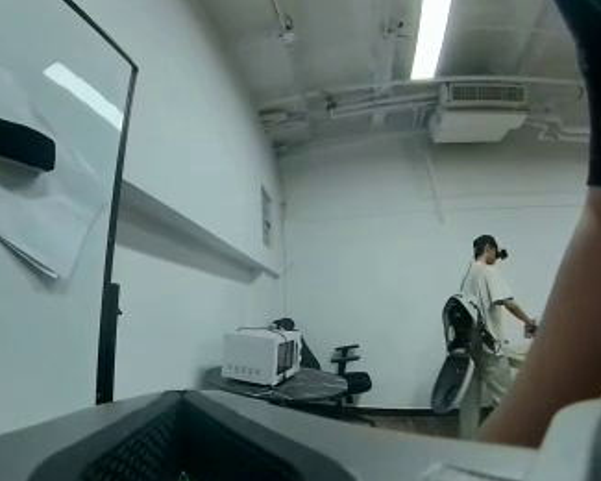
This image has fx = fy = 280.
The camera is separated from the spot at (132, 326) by ninety-three centimetres.
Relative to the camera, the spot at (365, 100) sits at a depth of three hundred thirteen centimetres.
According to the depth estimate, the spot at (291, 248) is three hundred forty-eight centimetres from the camera.
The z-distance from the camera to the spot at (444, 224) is three hundred thirty-seven centimetres.
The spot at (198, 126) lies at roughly one hundred thirty-seven centimetres from the camera.
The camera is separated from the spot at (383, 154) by three hundred sixty-six centimetres.
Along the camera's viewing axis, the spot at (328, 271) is three hundred thirty-six centimetres out.
